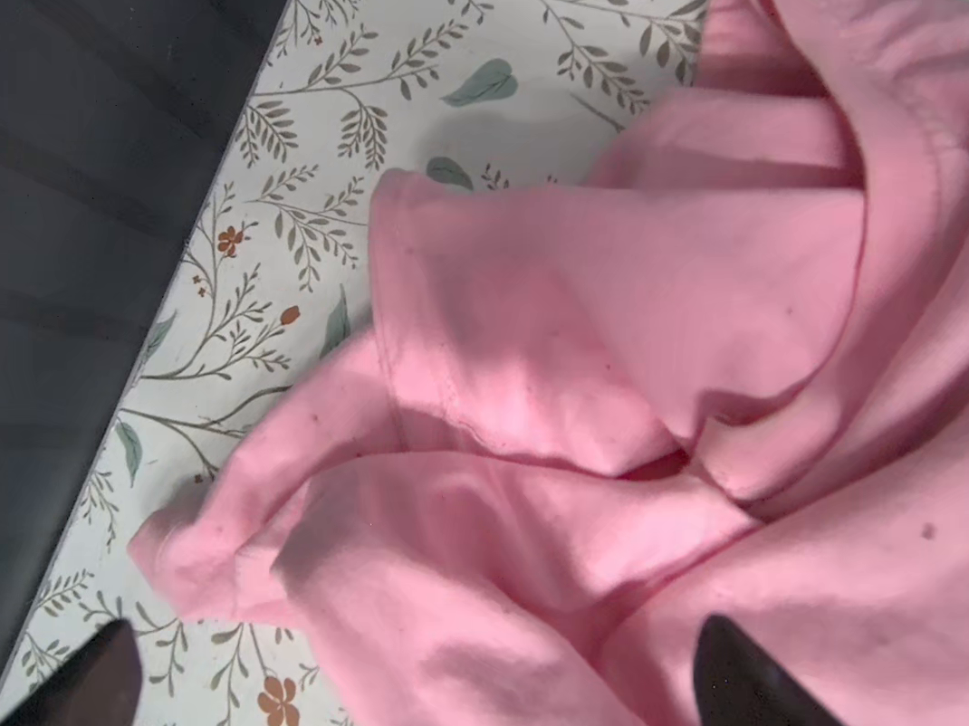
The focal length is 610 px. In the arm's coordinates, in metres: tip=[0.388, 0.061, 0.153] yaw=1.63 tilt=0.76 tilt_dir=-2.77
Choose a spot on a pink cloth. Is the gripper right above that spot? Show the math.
Pink cloth: pixel (827, 382)
Where the gripper would land: (492, 572)
Offset right in the image: about 0.094 m
Offset up in the image: about 0.047 m
Image right, in the arm's axes = (cos(yaw), sin(yaw)) = (cos(1.63), sin(1.63)) = (-0.059, 0.998)
Image up, in the arm's axes = (-sin(yaw), cos(yaw)) = (-0.998, -0.059)
Move = offset right * image right + offset up * image up = 0.094 * (-0.059, 0.998) + 0.047 * (-0.998, -0.059) = (-0.052, 0.091) m
New position = tip + move = (0.388, 0.061) + (-0.052, 0.091) = (0.336, 0.152) m
Length of the move = sqrt((-0.052)^2 + 0.091^2) = 0.105 m
Lined up (within 0.02 m)? 0.105 >= 0.02, so no
